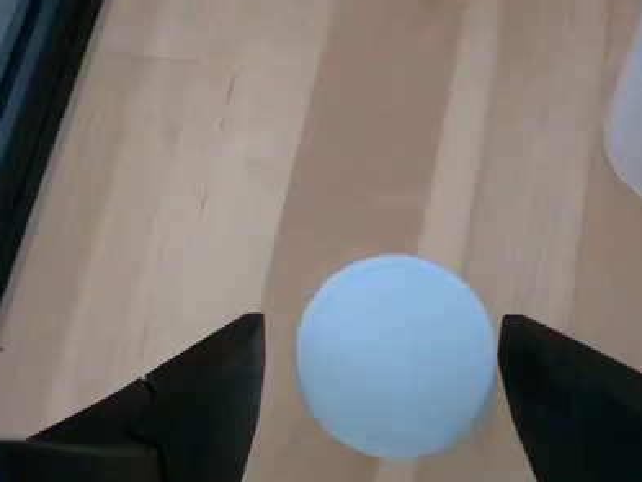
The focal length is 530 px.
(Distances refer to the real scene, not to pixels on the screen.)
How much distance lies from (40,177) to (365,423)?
0.537 ft

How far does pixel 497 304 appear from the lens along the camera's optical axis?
0.15m

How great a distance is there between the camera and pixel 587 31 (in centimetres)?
17.0

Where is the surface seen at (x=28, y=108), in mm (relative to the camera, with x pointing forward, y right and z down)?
(189, -105, -48)

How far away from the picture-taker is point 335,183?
0.17m

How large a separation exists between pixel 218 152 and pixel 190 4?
6.5cm

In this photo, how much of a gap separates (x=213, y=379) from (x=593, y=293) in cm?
11.9

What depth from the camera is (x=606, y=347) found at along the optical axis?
0.14 metres

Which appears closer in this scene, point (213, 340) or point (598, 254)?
point (213, 340)

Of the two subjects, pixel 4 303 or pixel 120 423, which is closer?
pixel 120 423

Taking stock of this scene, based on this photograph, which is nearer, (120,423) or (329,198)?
(120,423)

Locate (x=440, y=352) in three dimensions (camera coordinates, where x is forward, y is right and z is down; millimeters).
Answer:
(88, 20, 18)

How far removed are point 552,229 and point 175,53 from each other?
0.483ft

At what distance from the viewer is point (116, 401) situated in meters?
0.07

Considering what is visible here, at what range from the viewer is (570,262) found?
0.15m

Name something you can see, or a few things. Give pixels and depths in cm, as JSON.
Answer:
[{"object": "bench", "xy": [283, 144], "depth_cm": 18.1}, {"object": "white pill bottle", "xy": [396, 358], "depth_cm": 8.9}]

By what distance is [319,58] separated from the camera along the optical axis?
18.7 centimetres

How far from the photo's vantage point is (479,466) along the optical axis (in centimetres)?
14.4
